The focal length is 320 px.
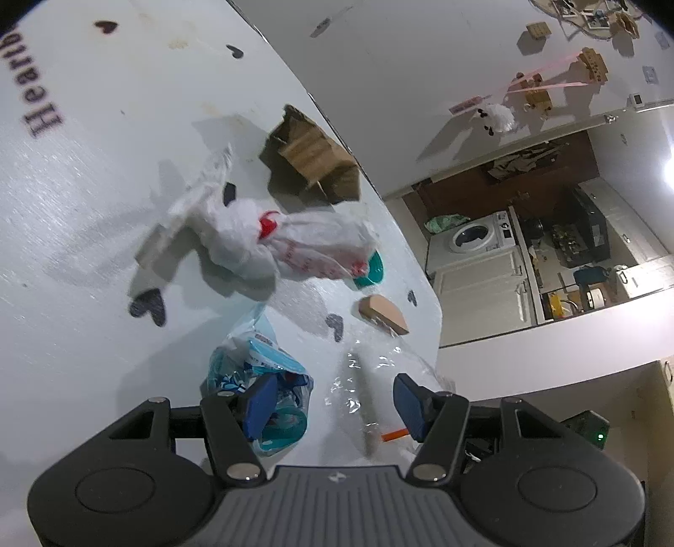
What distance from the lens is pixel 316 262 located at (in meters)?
0.226

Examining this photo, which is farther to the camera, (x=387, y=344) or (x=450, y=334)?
(x=450, y=334)

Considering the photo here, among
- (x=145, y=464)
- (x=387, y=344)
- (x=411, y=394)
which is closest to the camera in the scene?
(x=145, y=464)

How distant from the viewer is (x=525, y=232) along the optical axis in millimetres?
2399

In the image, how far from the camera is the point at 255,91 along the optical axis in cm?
29.2

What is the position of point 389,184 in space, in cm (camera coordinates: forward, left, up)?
(95.5, -17.5, 39.9)

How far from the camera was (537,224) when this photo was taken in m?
2.336

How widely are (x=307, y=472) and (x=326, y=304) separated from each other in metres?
0.246

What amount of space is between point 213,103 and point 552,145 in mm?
3098

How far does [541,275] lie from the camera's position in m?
2.333

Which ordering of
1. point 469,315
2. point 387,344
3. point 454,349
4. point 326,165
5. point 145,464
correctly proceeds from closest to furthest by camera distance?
1. point 145,464
2. point 326,165
3. point 387,344
4. point 454,349
5. point 469,315

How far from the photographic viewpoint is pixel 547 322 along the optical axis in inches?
56.95

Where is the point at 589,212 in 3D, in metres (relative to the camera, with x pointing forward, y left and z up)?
(1.839, -2.052, 0.770)

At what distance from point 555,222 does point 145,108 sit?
343.7cm

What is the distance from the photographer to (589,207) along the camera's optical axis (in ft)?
6.201

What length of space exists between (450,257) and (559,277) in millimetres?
1002

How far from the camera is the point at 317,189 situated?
1.102 feet

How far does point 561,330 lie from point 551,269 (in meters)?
1.279

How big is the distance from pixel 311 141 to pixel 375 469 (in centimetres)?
27.0

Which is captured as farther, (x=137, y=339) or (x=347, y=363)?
(x=347, y=363)

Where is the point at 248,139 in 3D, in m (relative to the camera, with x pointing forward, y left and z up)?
(0.269, 0.085, 0.165)

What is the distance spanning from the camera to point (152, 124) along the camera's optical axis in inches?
7.34

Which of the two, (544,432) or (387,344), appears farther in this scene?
(387,344)
